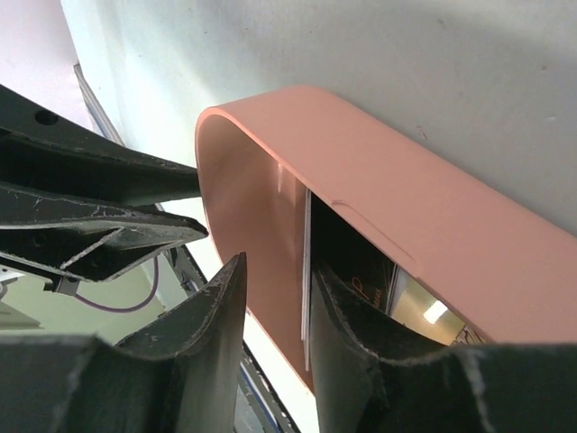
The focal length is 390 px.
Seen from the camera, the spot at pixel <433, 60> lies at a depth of 10.4 cm.
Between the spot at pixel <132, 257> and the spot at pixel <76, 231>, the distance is 2.9 cm.
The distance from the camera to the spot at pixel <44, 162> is 17.7 cm.
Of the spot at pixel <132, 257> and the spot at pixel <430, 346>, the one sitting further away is the spot at pixel <132, 257>.
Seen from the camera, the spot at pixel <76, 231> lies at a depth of 17.7 cm.
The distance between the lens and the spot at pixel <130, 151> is 17.3 cm.
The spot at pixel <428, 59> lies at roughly 10.5 cm from the camera.
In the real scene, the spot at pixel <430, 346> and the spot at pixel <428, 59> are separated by 7.6 cm, point to point.
